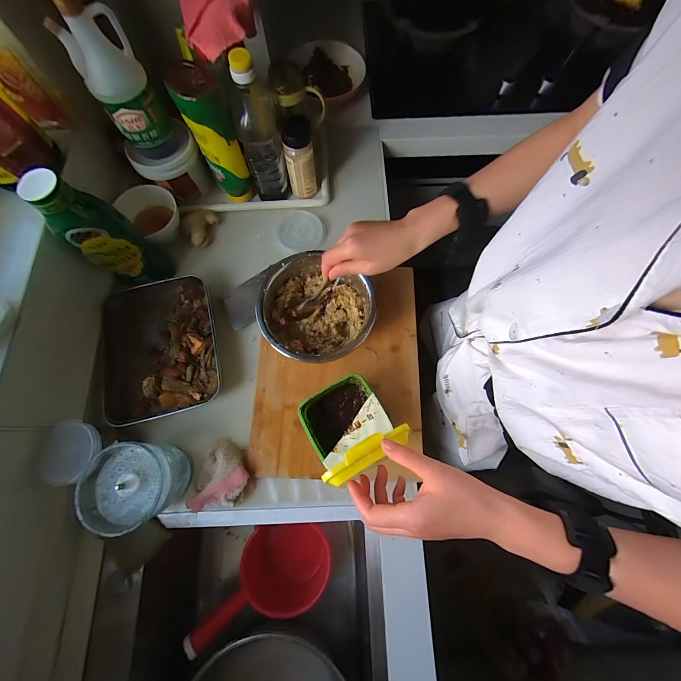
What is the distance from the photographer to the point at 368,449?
1.027 ft

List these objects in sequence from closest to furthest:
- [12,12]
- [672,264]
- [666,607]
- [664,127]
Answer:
1. [672,264]
2. [664,127]
3. [666,607]
4. [12,12]

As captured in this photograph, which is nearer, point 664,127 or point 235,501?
point 664,127

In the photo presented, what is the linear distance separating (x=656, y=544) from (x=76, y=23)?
0.871 meters

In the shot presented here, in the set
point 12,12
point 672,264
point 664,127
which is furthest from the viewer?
point 12,12

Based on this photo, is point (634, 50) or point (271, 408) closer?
point (634, 50)

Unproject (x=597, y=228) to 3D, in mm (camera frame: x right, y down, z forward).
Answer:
(170, -74, 195)

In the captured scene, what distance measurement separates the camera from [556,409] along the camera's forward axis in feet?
0.781

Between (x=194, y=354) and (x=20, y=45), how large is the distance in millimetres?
510

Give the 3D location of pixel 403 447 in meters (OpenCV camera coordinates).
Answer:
(0.063, 0.108, 0.298)

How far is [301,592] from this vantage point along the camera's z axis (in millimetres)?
590

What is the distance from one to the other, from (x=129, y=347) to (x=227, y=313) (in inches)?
7.61

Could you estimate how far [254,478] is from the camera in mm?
493

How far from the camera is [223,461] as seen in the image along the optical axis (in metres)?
0.479

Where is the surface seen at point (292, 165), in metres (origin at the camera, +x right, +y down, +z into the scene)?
(-0.097, -0.352, 0.595)

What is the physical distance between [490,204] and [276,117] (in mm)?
479

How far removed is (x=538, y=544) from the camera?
257 mm

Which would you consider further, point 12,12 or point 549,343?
point 12,12

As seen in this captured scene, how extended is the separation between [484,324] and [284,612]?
0.634 metres

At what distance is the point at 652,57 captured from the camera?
0.565 ft

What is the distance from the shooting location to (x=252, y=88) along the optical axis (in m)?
0.494

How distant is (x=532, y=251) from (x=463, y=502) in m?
0.236

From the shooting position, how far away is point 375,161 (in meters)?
0.755
